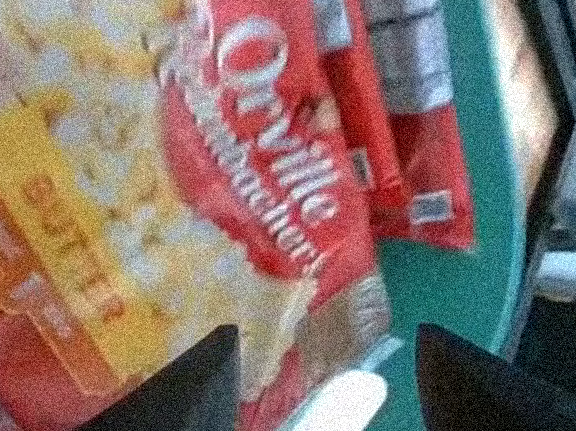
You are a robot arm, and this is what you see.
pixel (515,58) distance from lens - 454 mm
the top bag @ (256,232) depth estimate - 134 mm
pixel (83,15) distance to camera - 99 mm
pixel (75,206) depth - 106 mm
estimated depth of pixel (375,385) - 160 mm
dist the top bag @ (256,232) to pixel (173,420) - 74 mm
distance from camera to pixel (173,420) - 64 mm
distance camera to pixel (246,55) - 124 mm
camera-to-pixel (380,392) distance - 157 mm
